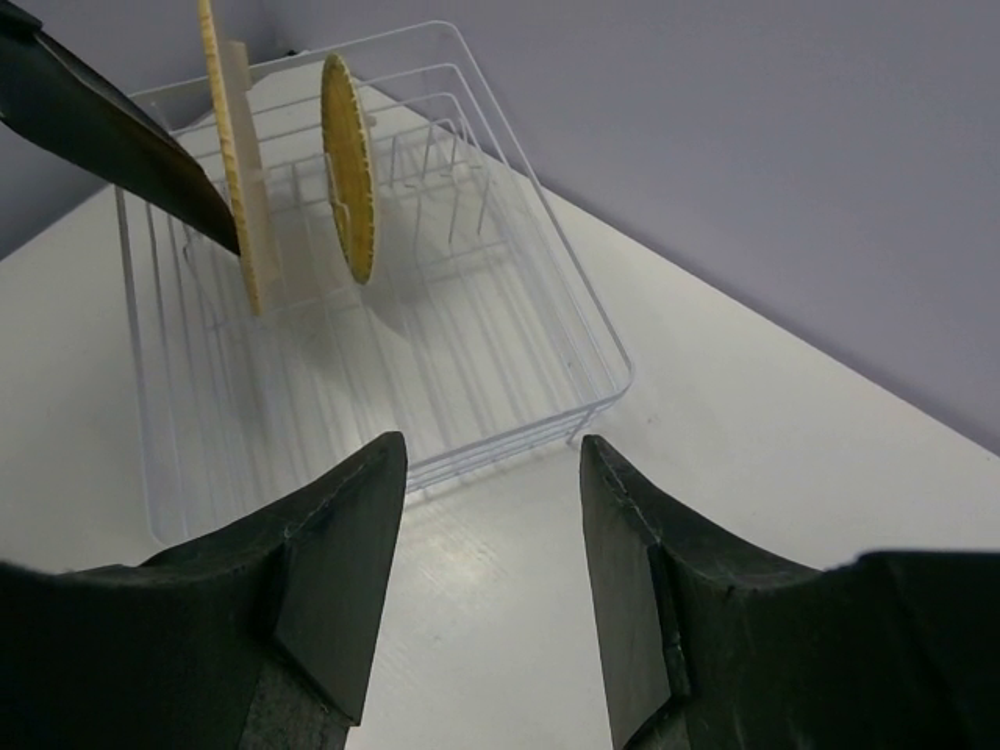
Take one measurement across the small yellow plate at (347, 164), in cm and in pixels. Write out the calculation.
Physical span ~ 17.2 cm
Edge pixels: (336, 53), (362, 283)
Span in the image = sqrt((362 - 336)**2 + (283 - 53)**2) = 231 px
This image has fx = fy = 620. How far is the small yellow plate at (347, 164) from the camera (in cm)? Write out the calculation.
Depth = focal length * physical span / span in the image = 620 * 17.2 / 231 = 46.2 cm
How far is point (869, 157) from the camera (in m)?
0.39
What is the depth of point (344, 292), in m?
0.55
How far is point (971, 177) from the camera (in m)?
0.35
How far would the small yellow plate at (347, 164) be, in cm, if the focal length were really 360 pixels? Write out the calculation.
Depth = focal length * physical span / span in the image = 360 * 17.2 / 231 = 26.8 cm
